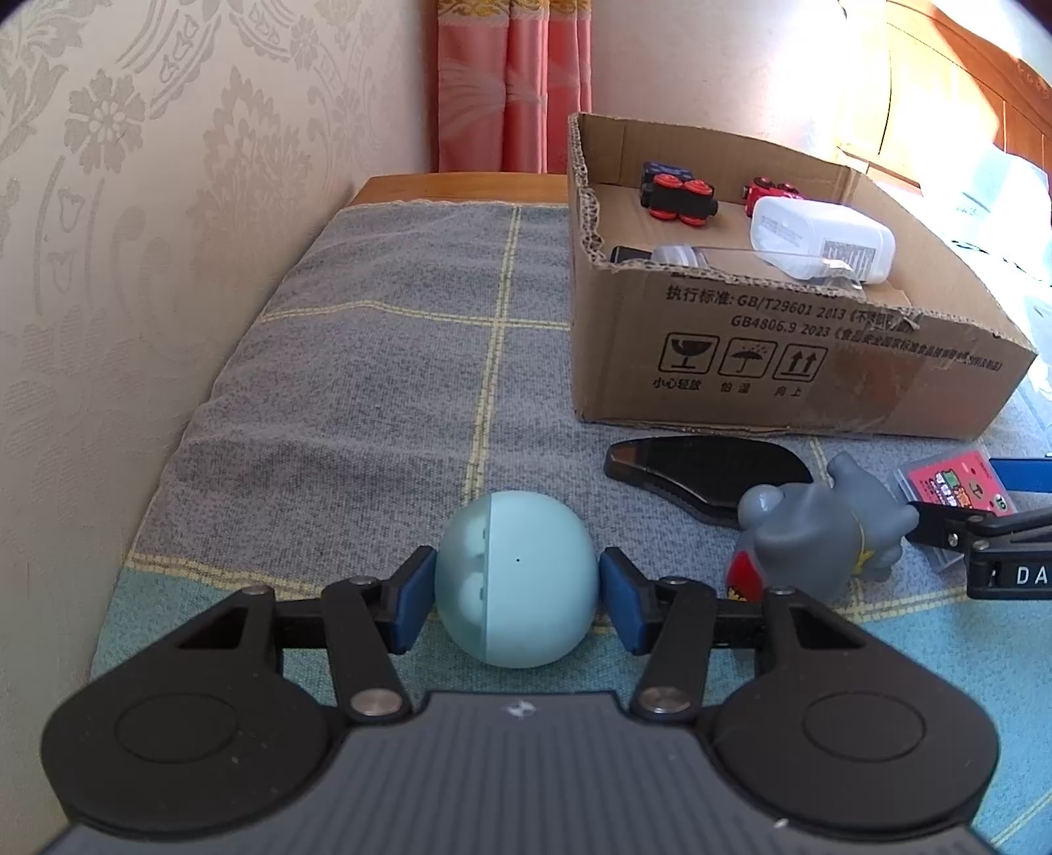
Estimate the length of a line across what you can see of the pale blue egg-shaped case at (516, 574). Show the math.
Actual span ≈ 5.2 cm
Edge pixels: (516, 490), (516, 669)
Span in the image = 669 - 490 = 179 px
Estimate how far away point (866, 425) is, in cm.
19.1
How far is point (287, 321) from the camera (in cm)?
24.0
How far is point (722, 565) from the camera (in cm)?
16.5
